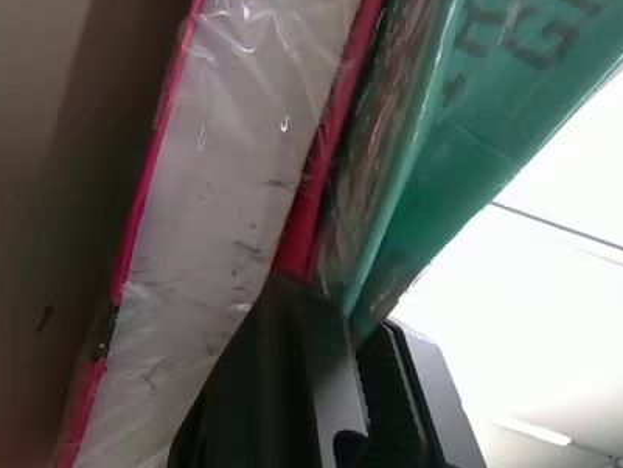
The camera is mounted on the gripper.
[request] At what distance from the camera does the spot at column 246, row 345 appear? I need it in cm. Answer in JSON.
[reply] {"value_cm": 7.3}
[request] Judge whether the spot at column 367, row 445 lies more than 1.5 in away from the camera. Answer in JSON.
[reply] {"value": true}
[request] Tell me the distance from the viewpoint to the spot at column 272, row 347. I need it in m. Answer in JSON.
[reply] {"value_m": 0.070}
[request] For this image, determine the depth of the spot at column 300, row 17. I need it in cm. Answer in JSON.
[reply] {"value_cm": 8.9}
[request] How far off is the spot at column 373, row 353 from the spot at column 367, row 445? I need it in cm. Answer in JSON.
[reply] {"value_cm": 1.2}
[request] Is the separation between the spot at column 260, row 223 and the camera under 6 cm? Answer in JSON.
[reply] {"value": false}
